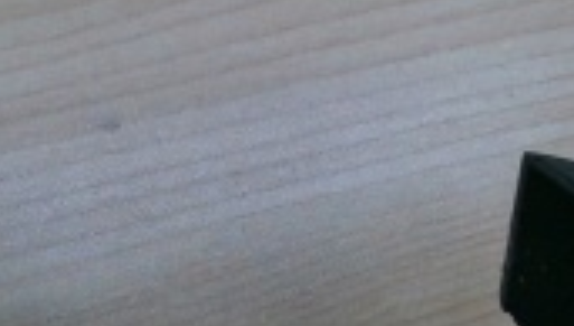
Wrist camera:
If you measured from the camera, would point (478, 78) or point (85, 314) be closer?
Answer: point (85, 314)
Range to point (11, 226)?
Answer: 11.8 cm
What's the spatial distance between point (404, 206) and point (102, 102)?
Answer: 5.8 cm
